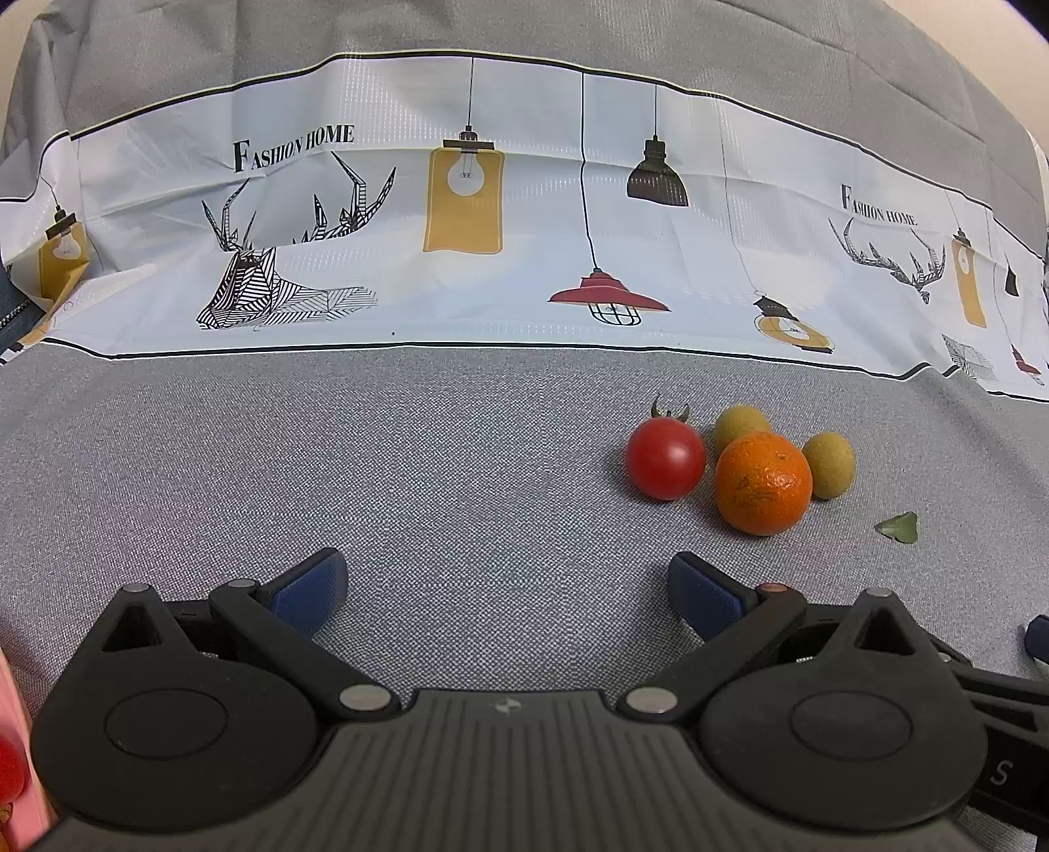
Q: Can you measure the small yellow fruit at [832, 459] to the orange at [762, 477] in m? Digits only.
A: 0.052
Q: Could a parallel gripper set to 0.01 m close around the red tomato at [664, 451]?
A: no
